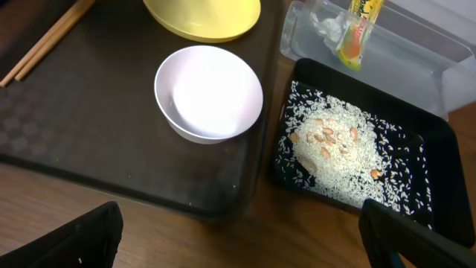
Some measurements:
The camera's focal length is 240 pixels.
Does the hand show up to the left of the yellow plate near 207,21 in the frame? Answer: No
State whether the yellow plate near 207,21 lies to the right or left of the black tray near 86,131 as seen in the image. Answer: Right
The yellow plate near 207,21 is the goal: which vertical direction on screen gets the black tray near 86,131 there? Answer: Up
